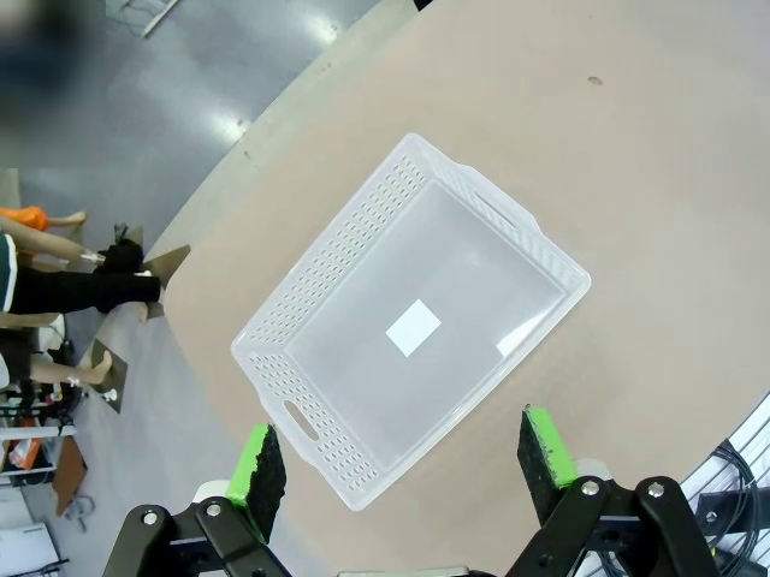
- estimated width of the white label: 34 millimeters
- longest side of the white label: 48 millimeters
- viewer distance to the white label: 430 millimeters
